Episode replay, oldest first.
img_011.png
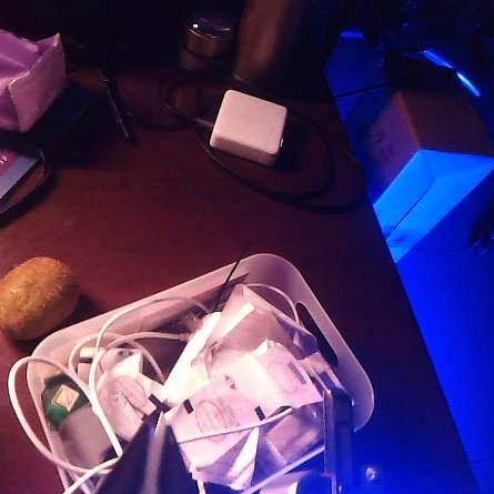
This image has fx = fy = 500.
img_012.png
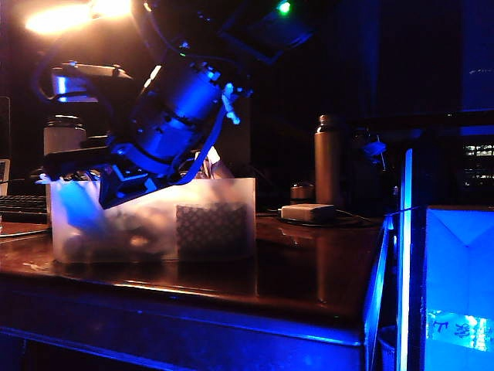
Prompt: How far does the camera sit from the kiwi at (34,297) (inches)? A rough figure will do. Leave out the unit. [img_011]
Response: 16

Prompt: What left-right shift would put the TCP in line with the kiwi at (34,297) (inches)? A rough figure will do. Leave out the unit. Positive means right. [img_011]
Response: -5

